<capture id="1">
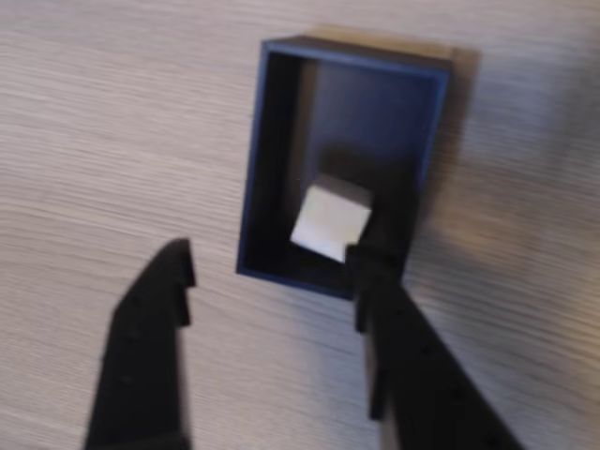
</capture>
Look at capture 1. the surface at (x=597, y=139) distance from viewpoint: 4.2 inches
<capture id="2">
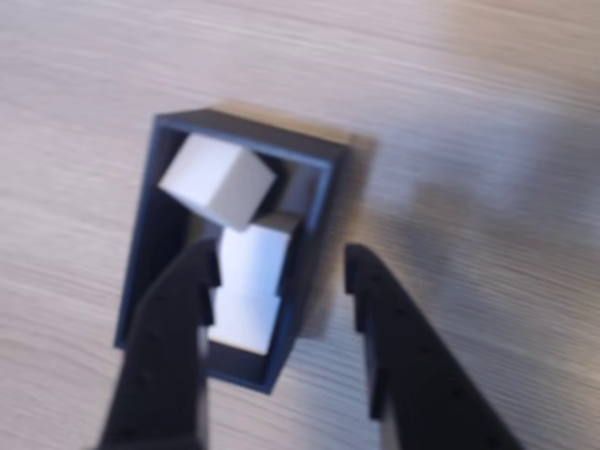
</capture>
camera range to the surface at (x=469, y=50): 5.3 inches
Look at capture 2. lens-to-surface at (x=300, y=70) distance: 5.6 inches
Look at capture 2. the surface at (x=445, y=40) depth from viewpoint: 5.3 inches
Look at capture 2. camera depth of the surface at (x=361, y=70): 5.5 inches
